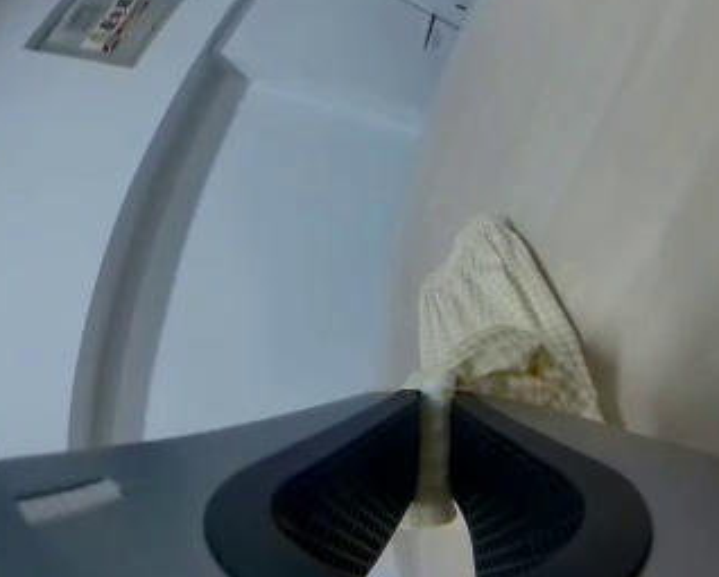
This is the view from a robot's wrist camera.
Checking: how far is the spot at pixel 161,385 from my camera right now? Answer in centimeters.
The camera is 97.0cm from the spot at pixel 161,385.
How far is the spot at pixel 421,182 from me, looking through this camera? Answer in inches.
24.1in or so.
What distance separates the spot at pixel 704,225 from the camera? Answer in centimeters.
Somewhere near 10.0cm.
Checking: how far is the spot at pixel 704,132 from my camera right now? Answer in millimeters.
Maybe 97mm.
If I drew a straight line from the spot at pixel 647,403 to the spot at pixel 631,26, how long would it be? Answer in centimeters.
Estimated: 23.6cm.
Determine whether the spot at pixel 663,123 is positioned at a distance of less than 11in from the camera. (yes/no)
yes
